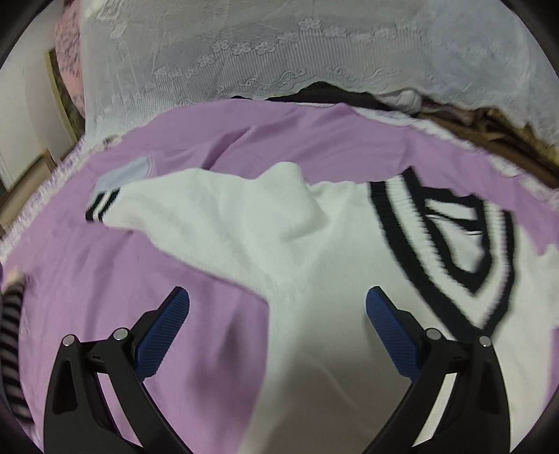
Operator: Say the depth of point (x=313, y=195). Use millimetres. No need to be exact.
Robot: 232 mm.
Operator: Checking: how far is point (x=168, y=375) from my camera right now? Use millimetres. No need to be exact.
Robot: 124 mm.
Operator: Is distance camera to point (x=129, y=131) smaller than 1000 mm? Reply YES or NO.
Robot: YES.
Operator: Which is the far one, point (x=237, y=124) or point (x=223, y=317)?
Robot: Point (x=237, y=124).
